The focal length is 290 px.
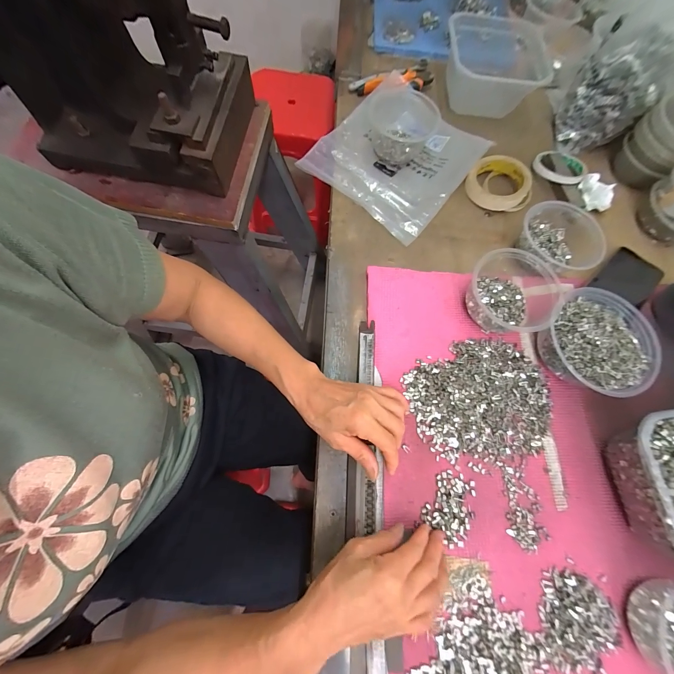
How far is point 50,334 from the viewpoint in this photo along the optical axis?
0.643 feet

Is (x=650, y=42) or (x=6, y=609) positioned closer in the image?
(x=6, y=609)

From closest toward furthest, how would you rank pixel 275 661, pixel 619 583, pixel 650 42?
pixel 275 661 → pixel 619 583 → pixel 650 42

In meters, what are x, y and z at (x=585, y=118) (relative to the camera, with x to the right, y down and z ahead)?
(0.437, -0.385, 0.507)

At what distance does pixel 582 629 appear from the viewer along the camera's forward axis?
11.85 inches

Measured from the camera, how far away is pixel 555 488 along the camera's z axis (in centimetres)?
35.1

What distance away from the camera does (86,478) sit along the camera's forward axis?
0.741 ft

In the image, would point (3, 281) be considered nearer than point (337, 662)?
Yes

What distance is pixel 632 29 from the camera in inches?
18.27

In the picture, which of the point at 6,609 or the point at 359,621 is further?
the point at 359,621

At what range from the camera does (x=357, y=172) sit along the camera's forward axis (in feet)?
1.62

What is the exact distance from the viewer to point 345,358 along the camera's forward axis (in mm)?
397

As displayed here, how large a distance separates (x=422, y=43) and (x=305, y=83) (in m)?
0.42

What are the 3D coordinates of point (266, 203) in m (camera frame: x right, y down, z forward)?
(-0.207, -0.390, 0.845)

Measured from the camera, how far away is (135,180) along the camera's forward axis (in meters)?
0.48

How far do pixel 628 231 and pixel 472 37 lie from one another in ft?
1.57

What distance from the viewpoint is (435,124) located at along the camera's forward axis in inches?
19.88

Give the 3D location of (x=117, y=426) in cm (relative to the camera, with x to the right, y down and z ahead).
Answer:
(-19.0, 7.8, 25.0)

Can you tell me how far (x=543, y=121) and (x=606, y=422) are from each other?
589 millimetres

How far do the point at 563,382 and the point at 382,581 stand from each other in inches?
13.11

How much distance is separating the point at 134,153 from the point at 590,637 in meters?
0.83

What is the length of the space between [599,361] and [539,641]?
30.9 centimetres

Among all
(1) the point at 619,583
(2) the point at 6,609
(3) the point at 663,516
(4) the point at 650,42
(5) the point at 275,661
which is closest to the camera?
(2) the point at 6,609
